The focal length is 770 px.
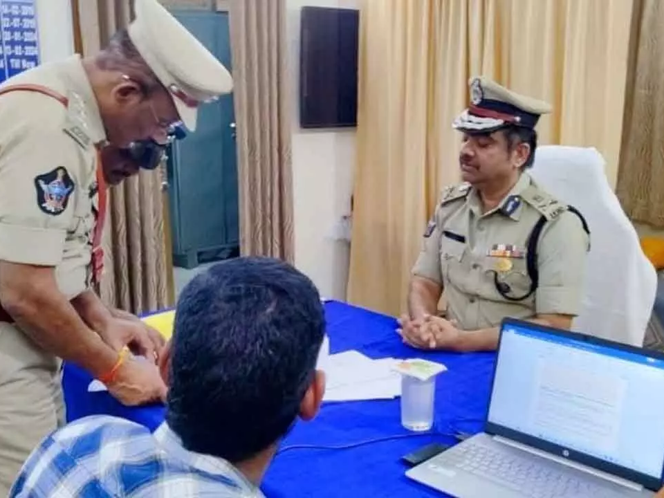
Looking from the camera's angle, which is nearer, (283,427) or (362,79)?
(283,427)

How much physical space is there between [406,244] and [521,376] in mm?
2566

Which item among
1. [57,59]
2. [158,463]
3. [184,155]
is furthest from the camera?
[184,155]

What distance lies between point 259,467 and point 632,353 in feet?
2.38

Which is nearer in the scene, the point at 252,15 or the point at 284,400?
the point at 284,400

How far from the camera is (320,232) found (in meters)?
4.16

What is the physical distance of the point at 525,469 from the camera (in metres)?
1.32

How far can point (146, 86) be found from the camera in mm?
1555

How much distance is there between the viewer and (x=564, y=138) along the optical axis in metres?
3.24

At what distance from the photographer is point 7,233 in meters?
1.41

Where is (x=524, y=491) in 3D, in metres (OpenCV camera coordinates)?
(0.32, 0.40, 1.25)

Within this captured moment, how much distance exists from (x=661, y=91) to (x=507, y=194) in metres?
1.44

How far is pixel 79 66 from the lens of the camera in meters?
1.57

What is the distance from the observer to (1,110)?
143cm

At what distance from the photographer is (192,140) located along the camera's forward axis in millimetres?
3853

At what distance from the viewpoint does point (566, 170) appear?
96.4 inches

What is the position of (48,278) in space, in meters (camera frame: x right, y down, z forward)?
(-0.53, 0.06, 1.45)

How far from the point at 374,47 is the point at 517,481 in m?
3.04

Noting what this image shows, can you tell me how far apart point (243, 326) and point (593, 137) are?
8.94ft

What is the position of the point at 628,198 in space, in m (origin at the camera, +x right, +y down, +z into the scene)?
(1.34, -0.23, 3.44)

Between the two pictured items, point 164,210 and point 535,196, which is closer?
point 535,196

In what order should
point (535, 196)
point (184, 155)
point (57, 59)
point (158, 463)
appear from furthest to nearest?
point (184, 155) → point (57, 59) → point (535, 196) → point (158, 463)

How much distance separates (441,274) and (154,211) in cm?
143
